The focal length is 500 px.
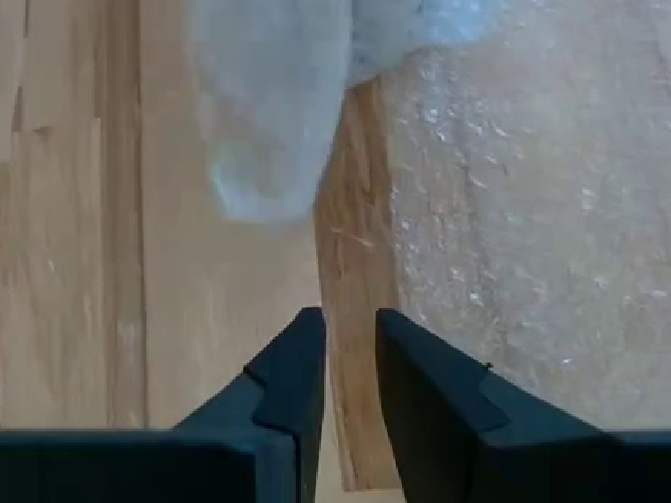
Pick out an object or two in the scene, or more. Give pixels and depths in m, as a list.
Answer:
- wrap (266,106): 0.199 m

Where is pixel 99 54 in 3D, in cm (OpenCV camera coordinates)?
(-10.6, -8.8, 21.5)

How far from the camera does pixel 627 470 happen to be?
0.036 metres

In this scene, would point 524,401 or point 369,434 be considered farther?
point 369,434

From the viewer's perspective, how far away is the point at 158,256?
0.638 feet

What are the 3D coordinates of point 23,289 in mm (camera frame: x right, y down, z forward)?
(-129, 16, 198)

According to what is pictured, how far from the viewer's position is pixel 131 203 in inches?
7.87

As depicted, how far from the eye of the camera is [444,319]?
178mm

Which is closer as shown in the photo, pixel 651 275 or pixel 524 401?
pixel 524 401

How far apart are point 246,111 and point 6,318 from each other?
0.428 feet

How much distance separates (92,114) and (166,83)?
0.035 m

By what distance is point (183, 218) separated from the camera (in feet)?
0.643

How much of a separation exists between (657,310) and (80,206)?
220 millimetres

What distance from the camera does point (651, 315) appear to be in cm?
17.1

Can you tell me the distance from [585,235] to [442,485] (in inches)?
5.36

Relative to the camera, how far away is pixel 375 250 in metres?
0.185

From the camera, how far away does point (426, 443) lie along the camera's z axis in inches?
2.94

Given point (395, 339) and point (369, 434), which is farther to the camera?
point (369, 434)
